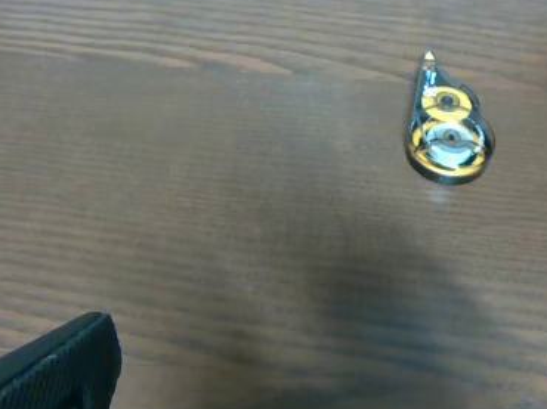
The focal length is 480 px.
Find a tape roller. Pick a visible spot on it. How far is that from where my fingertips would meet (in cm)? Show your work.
Where the fingertips would meet: pixel (330, 342), depth ≈ 9.5 cm
Tape roller: pixel (451, 139), depth ≈ 25.8 cm
Ahead = object depth - fingertip depth = 25.8 - 9.5 = 16.3 cm
Right of the fingertips ≈ 6.3 cm
Down from the fingertips ≈ -5.1 cm
Distance = sqrt(ahead^2 + right^2 + down^2) = sqrt(16.3^2 + 6.3^2 + (-5.1)^2) = 18.2 cm
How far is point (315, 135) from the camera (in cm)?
27.3
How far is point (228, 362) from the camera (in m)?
0.197
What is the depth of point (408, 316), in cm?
21.1
